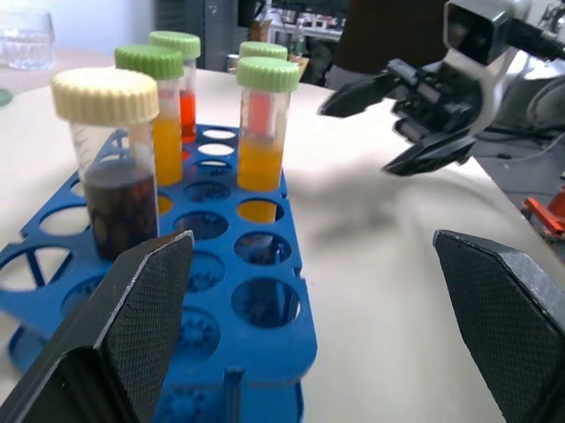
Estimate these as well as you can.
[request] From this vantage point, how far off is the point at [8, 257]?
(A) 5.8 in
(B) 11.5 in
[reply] A
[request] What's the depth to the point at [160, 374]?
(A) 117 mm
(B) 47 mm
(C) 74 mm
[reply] C
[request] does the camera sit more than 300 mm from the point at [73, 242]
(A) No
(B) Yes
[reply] A
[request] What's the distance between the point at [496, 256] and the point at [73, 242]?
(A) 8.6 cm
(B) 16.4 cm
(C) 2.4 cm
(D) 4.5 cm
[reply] B
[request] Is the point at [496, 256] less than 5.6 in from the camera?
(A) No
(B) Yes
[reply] B
